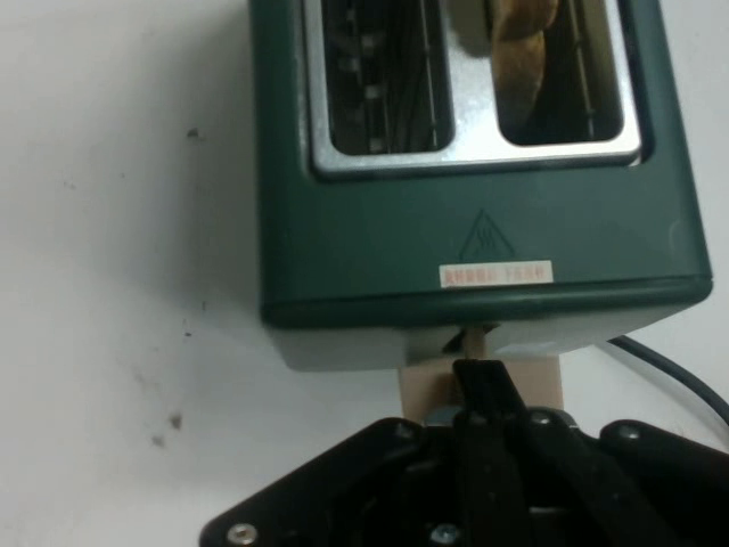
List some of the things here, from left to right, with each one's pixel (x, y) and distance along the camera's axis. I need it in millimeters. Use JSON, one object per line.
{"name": "green toaster", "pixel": [394, 189], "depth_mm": 195}
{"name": "toasted bread slice", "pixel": [518, 66], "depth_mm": 211}

